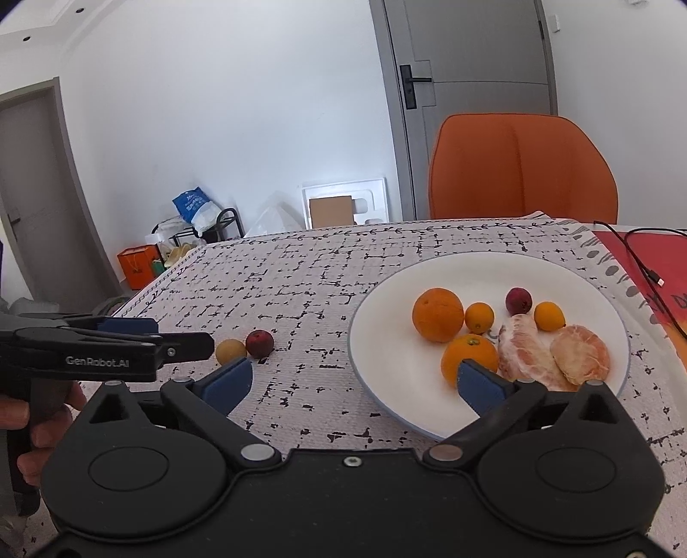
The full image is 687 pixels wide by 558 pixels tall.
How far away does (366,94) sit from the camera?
142.4cm

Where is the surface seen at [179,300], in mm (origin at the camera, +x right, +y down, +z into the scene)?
(-237, 24, 392)

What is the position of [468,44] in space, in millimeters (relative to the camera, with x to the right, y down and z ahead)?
(564, -1168, 1169)

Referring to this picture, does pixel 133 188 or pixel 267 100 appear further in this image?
pixel 133 188

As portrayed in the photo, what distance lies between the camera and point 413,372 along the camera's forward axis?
22.3 centimetres

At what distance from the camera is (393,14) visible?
1.156 m

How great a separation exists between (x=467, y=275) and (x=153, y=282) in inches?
18.77

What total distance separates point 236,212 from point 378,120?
1046 mm

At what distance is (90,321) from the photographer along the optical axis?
0.187 metres

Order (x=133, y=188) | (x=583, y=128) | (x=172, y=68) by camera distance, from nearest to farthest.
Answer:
(x=583, y=128) → (x=172, y=68) → (x=133, y=188)

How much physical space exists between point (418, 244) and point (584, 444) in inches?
14.33

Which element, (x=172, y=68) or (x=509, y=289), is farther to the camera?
(x=172, y=68)

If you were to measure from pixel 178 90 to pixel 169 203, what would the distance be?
2.641 ft

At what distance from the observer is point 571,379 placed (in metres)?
0.160

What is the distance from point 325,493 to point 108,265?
9.832ft

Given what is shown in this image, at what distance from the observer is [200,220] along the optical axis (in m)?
1.745

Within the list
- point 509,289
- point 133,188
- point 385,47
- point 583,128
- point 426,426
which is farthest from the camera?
point 133,188

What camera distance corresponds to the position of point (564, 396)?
0.076 meters

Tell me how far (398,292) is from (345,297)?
0.072m

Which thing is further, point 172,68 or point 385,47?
point 172,68

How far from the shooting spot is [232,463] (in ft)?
0.175

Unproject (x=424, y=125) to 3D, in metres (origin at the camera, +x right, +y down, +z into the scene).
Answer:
(0.361, -0.793, 1.443)

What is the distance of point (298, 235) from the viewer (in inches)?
20.39
